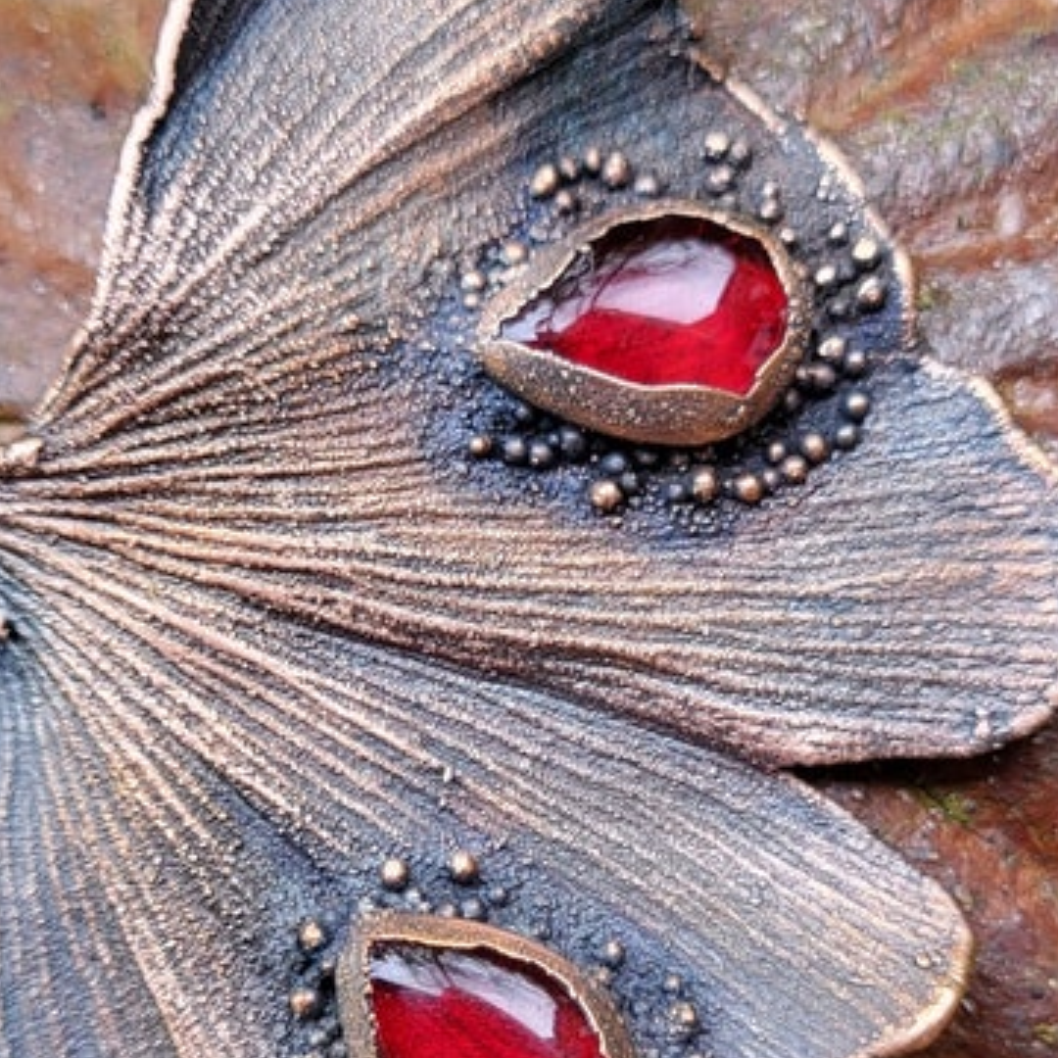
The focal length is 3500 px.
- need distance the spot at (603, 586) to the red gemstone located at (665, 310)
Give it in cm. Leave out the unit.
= 1.1
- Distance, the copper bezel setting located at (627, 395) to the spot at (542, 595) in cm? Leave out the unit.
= 0.8
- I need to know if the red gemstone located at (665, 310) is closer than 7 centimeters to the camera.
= No
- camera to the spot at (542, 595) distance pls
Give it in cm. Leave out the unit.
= 13.6
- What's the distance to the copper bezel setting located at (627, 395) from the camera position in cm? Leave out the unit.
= 13.4
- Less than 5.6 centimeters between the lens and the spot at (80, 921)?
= No
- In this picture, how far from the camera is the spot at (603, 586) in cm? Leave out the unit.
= 13.5
